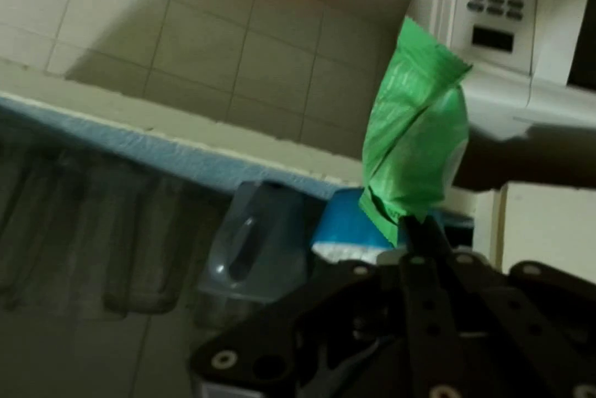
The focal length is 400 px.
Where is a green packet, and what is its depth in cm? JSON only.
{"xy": [416, 139], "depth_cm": 15.4}
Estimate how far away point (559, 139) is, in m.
0.412
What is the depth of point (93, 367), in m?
0.491
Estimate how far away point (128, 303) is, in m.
0.375
